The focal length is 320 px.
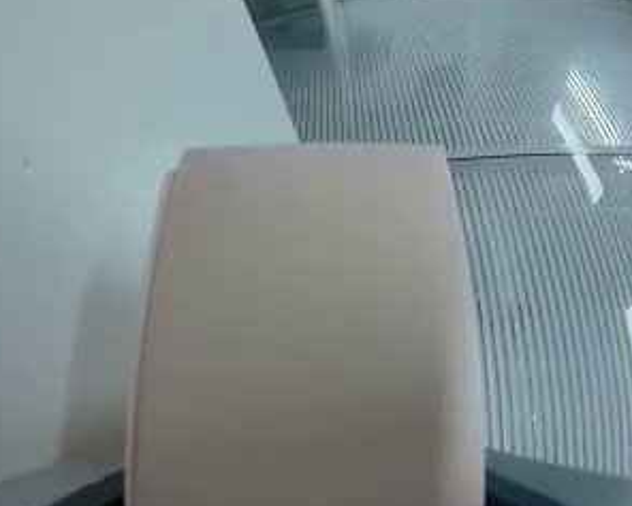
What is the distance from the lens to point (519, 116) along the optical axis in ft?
2.77

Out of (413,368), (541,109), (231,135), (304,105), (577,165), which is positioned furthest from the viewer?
(304,105)

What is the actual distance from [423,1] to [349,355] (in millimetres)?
1712

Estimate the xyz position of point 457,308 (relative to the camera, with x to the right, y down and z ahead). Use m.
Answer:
(0.040, 0.015, 0.085)

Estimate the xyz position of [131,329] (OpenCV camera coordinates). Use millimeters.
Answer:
(-91, 37, 142)

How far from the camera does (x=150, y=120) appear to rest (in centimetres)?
17.0

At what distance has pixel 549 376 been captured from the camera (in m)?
0.55

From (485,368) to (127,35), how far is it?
0.72m

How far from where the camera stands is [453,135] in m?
0.86

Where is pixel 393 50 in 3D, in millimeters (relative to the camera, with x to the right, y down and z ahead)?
(288, -759, 1102)

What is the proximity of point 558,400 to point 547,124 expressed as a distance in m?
0.76

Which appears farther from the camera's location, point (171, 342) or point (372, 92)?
point (372, 92)

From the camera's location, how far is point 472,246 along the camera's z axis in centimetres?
71.5

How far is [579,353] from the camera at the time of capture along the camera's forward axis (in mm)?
556

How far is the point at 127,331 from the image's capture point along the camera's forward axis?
0.456 feet

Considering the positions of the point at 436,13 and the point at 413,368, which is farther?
the point at 436,13

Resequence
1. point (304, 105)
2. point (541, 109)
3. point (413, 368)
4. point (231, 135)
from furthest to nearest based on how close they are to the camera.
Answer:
1. point (304, 105)
2. point (541, 109)
3. point (231, 135)
4. point (413, 368)

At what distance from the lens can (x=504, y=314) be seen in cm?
63.2

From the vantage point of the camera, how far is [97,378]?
0.12 metres

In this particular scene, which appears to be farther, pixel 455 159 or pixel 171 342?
pixel 455 159

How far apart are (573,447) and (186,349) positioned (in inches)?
30.34

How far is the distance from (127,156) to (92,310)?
0.263ft

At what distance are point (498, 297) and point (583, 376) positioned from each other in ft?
0.83
